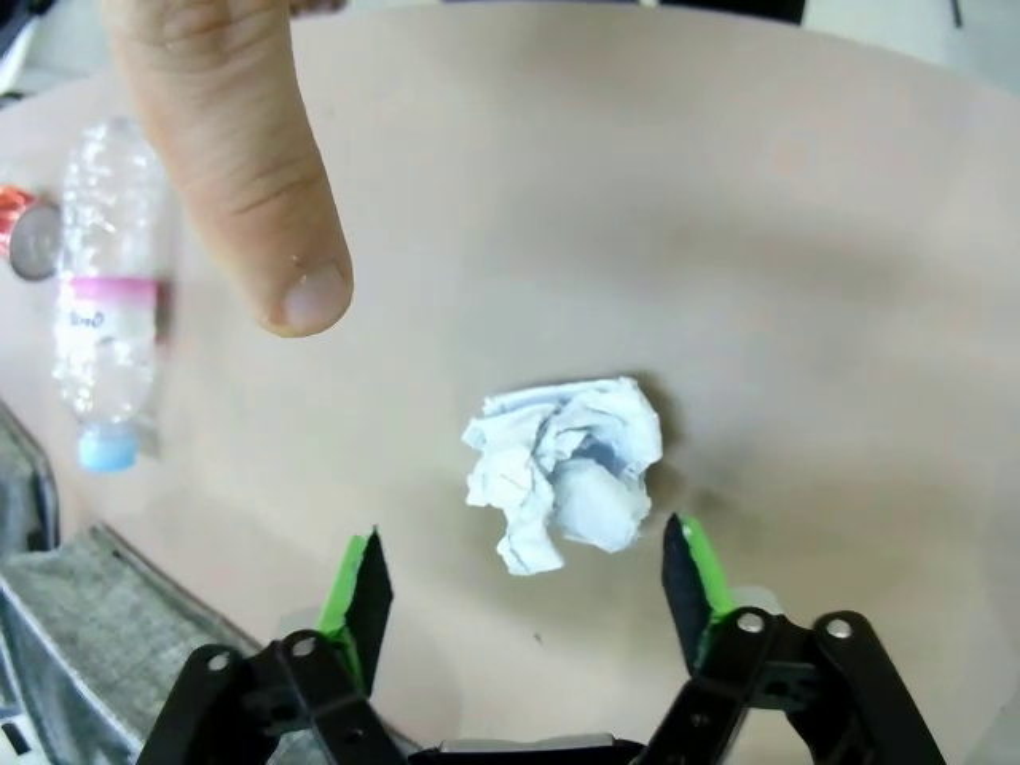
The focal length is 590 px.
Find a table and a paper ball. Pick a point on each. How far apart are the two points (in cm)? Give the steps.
Table: at (831, 239), depth ≈ 13.7 cm
Paper ball: at (561, 470), depth ≈ 14.9 cm
Difference in the image plane ≈ 9.5 cm
Depth difference = 14.9 − 13.7 = 1.2 cm
Total distance = √(difference in the image plane² + depth difference²) = √(9.5² + 1.2²) = 9.6 cm
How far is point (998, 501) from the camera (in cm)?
12.0
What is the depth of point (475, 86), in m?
0.17
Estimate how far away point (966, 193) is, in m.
0.12
